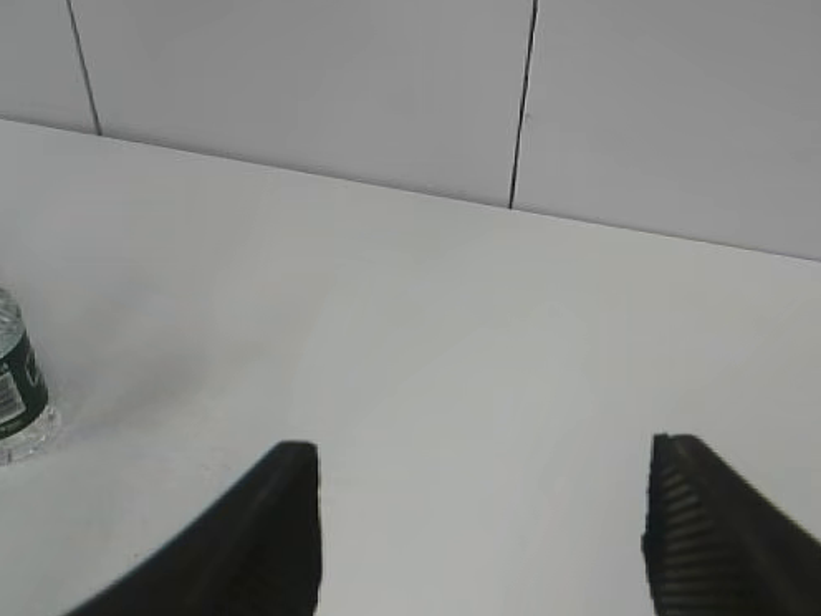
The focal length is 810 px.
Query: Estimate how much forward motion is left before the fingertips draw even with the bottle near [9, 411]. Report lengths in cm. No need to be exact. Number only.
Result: 30
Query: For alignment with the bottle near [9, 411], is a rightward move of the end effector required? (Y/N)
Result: N
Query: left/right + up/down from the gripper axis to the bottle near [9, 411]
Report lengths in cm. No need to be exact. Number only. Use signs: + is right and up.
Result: -26, -15
